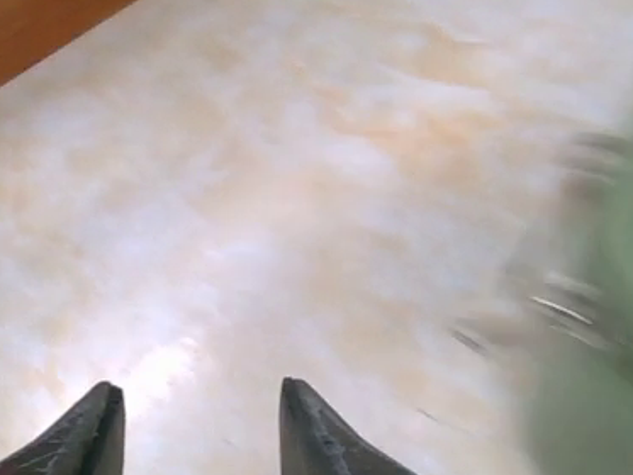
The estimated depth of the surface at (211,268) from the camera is 29 cm.
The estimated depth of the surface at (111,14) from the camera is 35 cm.
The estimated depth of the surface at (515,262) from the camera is 28 cm.
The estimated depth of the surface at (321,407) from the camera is 13 cm.
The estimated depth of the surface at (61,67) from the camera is 34 cm.
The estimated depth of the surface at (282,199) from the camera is 30 cm.
